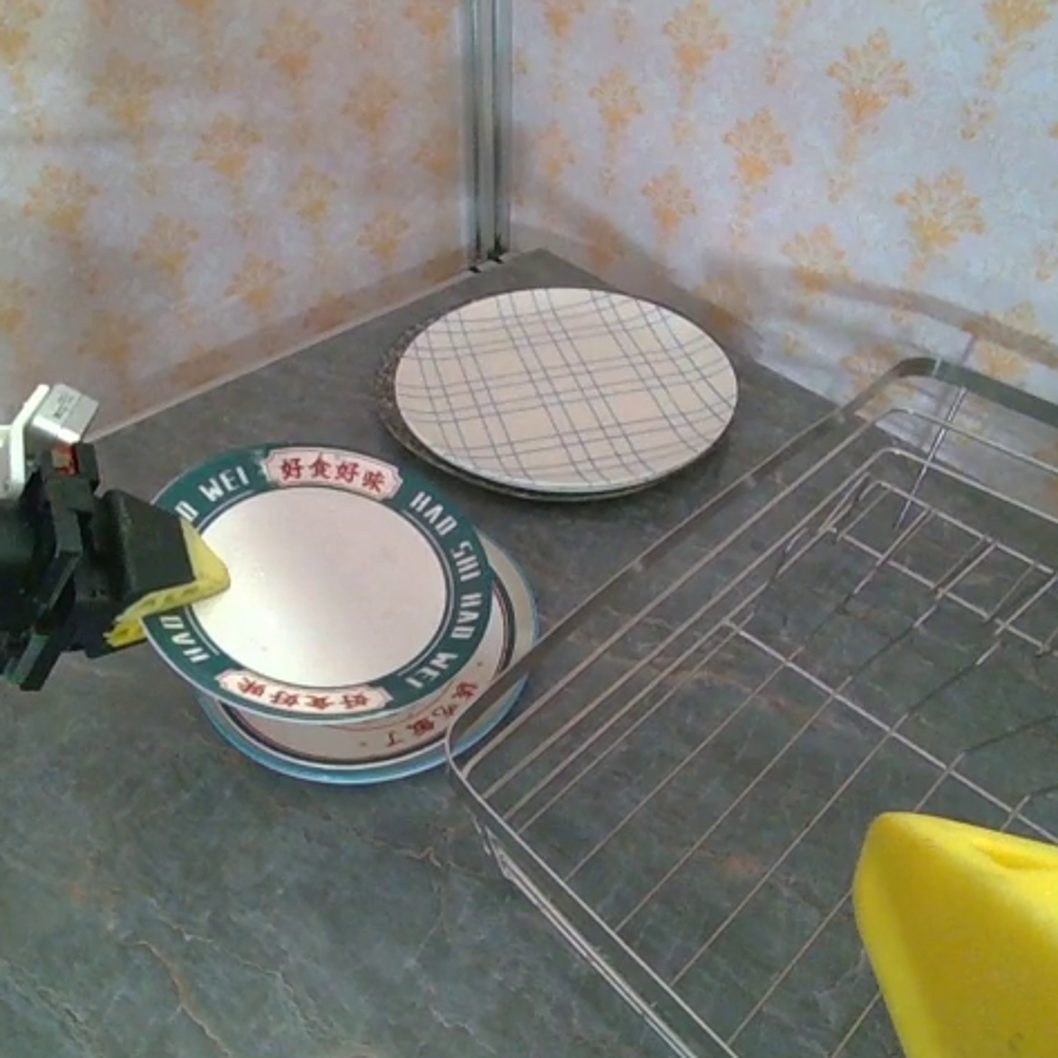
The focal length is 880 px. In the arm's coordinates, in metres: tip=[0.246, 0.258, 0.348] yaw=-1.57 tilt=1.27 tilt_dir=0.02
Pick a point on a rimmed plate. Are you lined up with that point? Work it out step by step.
Rimmed plate: at (394, 748)
Where the gripper would land, going straight down: below the image
Error right in the image ≈ -0.033 m
Error up in the image ≈ 0.213 m
Image right, in the arm's axes = (cos(yaw), sin(yaw)) = (cos(-1.57), sin(-1.57)) = (0.001, -1.000)
Image up, in the arm's axes = (-sin(yaw), cos(yaw)) = (1.000, 0.001)
Move = error right × image right + error up × image up = -0.033 × (0.001, -1.000) + 0.213 × (1.000, 0.001) = (0.213, 0.033) m
Target = tip + move = (0.246, 0.258) + (0.213, 0.033) = (0.459, 0.291) m
Distance to move = √(0.213² + 0.033²) = 0.216 m
Lined up (within 0.02 m)? 0.216 ≥ 0.02, so no
